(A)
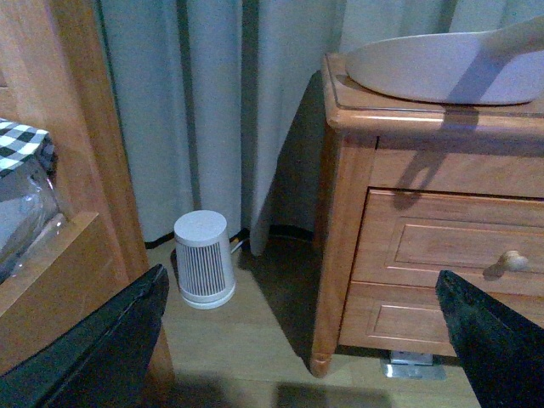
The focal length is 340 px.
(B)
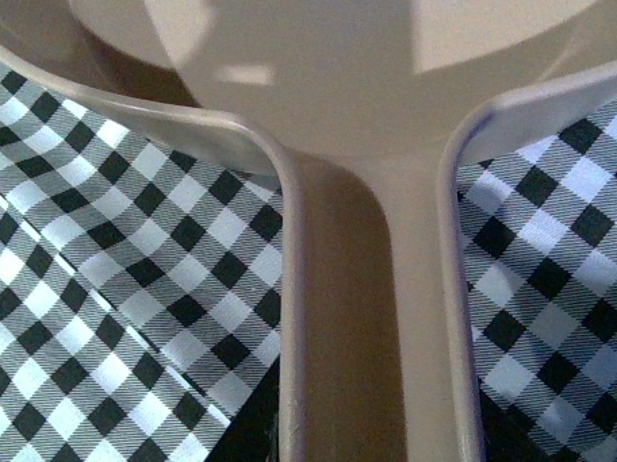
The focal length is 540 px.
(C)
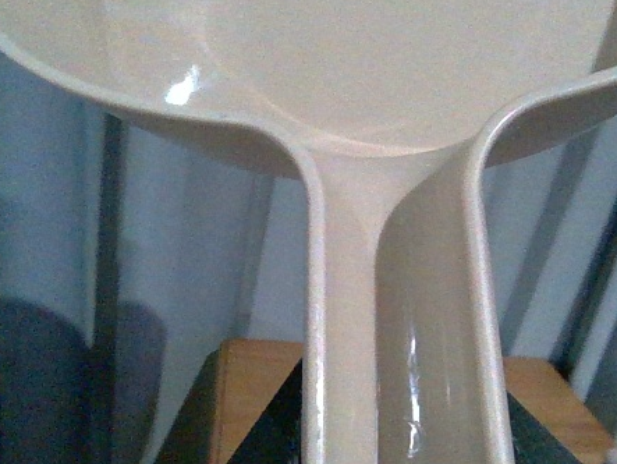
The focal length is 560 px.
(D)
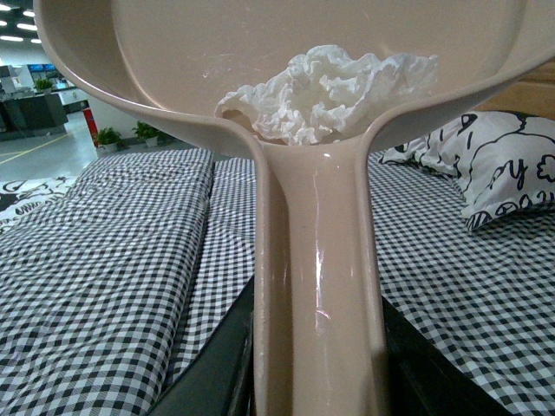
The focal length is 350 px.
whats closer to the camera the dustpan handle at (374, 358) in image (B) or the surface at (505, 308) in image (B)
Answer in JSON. {"value": "dustpan handle at (374, 358) in image (B)"}
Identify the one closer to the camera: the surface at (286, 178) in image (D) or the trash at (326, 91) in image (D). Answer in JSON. {"value": "surface at (286, 178) in image (D)"}
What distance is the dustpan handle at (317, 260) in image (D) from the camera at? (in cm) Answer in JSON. {"value_cm": 8.8}
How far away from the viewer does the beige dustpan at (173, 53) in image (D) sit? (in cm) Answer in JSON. {"value_cm": 17.5}
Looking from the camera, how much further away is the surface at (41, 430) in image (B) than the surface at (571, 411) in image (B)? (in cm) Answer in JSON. {"value_cm": 2.6}
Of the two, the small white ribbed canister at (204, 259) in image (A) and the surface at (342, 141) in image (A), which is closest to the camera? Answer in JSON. {"value": "surface at (342, 141) in image (A)"}
